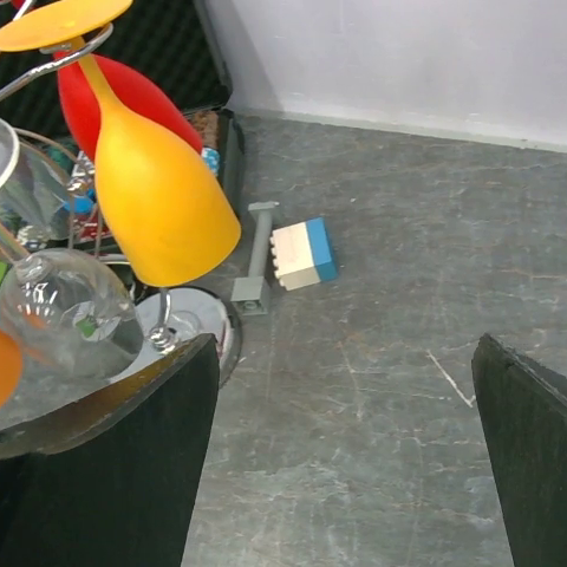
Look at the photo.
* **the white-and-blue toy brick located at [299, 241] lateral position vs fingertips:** Left by 5 centimeters.
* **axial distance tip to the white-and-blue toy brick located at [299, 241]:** 31 centimeters.
